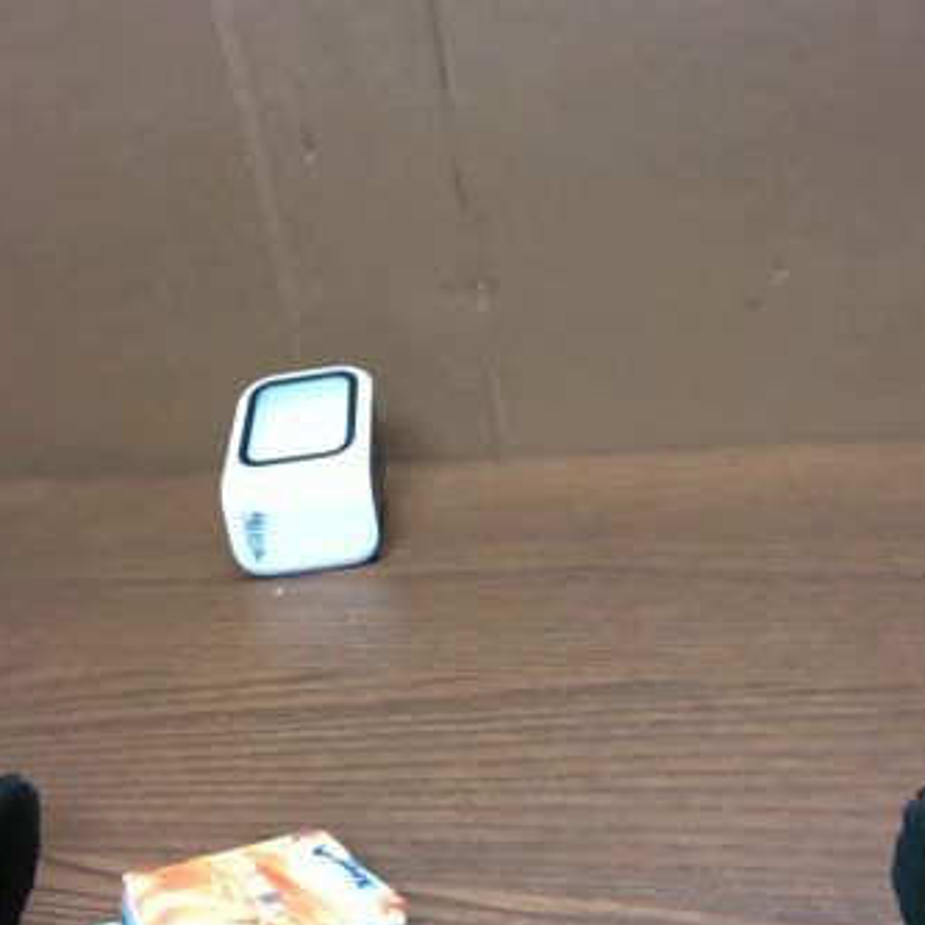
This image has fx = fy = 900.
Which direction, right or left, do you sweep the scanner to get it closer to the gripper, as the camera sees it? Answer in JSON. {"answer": "right"}
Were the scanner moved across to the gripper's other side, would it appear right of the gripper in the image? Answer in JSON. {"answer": "yes"}
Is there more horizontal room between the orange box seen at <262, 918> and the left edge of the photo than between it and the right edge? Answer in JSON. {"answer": "no"}
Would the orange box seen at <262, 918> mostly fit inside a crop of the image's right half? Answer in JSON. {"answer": "no"}
